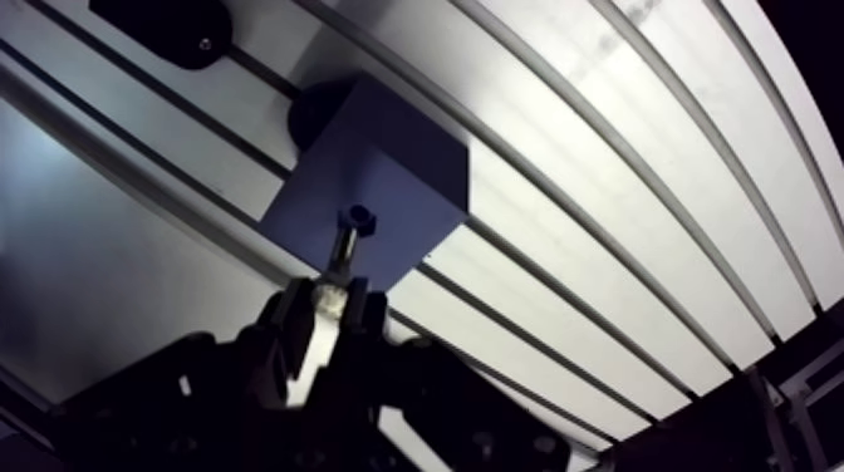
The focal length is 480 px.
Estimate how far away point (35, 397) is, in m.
0.54
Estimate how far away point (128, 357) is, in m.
0.42
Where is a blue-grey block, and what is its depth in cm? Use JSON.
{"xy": [382, 161], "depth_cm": 20.4}
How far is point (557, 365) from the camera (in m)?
0.38
